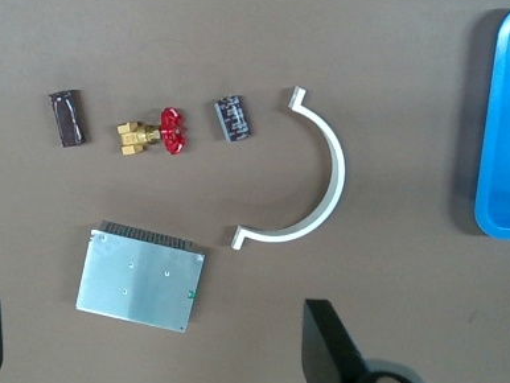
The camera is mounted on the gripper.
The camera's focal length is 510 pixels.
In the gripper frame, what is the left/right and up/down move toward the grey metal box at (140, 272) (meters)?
0.039 m left, 0.131 m down
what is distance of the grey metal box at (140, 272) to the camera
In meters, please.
0.578 m
